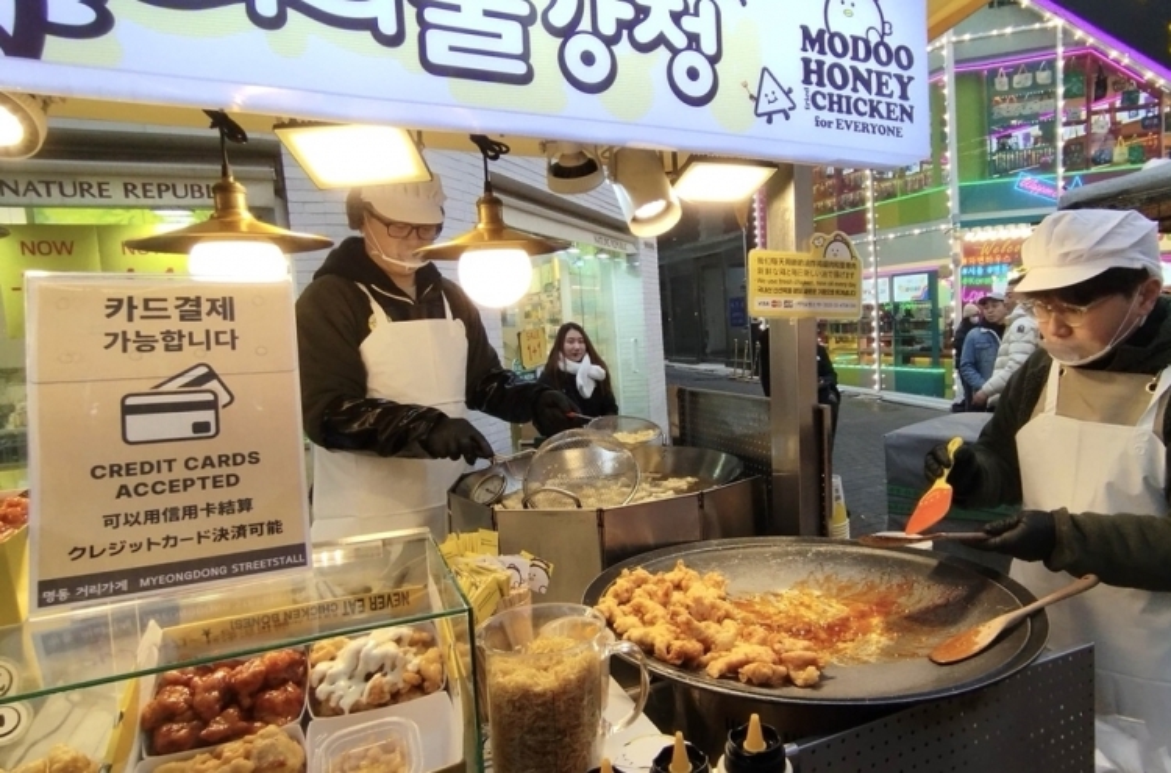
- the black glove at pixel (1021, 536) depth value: 1.4m
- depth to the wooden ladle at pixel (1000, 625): 1.2m
